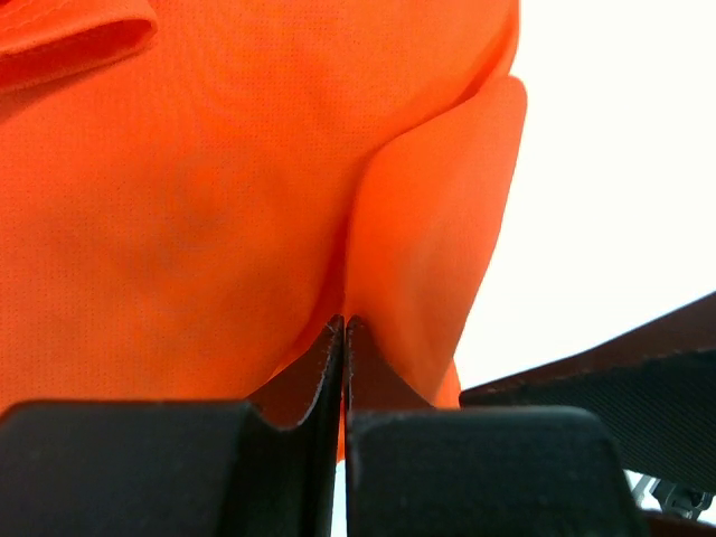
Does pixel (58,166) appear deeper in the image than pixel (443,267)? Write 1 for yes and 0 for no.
0
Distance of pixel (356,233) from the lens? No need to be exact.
152 mm.
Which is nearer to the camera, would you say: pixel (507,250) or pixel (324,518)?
Pixel (324,518).
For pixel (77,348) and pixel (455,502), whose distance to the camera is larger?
Pixel (77,348).
